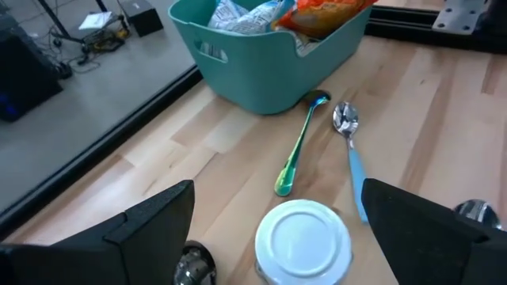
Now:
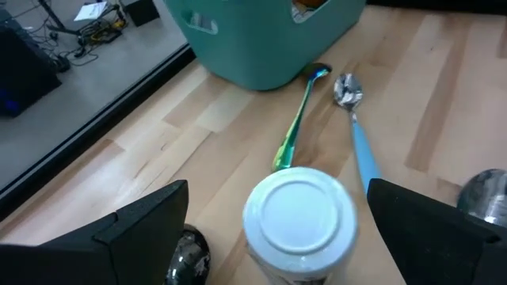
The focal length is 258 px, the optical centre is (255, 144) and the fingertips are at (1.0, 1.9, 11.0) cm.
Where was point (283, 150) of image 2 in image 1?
[285, 171]
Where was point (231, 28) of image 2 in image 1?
[240, 60]
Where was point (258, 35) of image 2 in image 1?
[265, 66]
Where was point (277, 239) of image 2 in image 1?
[285, 263]
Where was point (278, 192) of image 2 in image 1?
[285, 221]
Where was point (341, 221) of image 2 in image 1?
[339, 248]
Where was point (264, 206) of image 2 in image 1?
[274, 233]
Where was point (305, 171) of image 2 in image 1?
[309, 203]
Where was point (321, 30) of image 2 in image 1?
[322, 61]
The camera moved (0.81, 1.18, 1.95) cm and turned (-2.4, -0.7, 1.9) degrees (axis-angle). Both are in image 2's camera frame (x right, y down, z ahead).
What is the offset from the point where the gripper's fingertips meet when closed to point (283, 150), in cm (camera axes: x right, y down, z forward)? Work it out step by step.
Match in image 1: (285, 171)
Lens distortion: small
With the camera's turn undone = (285, 171) rotated by (2.4, 0.7, -1.9) degrees = (289, 159)
Shift in y = 159 − 150 = 9 px, too small to triangulate
Depth ≈ 24.7 cm
Right of the camera = (x − centre x) × depth ÷ focal length = (283 − 255) × 24.7 ÷ 258 = 2.7 cm
Down from the camera = (y − centre y) × depth ÷ focal length = (150 − 144) × 24.7 ÷ 258 = 0.6 cm
Offset = (right, down, depth) − fingertips = (2.7, 0.6, 24.7) − (1.0, 1.9, 11.0) = (1.7, -1.3, 13.7) cm
Would the fingertips close on that exact spot? no
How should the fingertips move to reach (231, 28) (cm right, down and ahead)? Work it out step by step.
Match in image 1: (240, 60)
Lens distortion: small
With the camera's turn undone = (240, 60) rotated by (2.4, 0.7, -1.9) degrees = (240, 48)
Shift in y = 48 − 28 = 20 px
Pixels from centre = 48 − 144 = -96 px
Depth = (focal length × move down − pixels from centre × move ahead) ÷ shift = (258 × 1.18 − (-96) × 1.95) ÷ 20 = (304.44 − (-187.2)) ÷ 20 = 491.64 ÷ 20 = 24.6 cm
Right of the camera = (x − centre x) × depth ÷ focal length = (231 − 255) × 24.6 ÷ 258 = -2.3 cm
Down from the camera = (y − centre y) × depth ÷ focal length = (28 − 144) × 24.6 ÷ 258 = -11.1 cm
Offset = (right, down, depth) − fingertips = (-2.3, -11.1, 24.6) − (1.0, 1.9, 11.0) = (-3.3, -13.0, 13.6) cm
Would the fingertips close on that exact spot? no
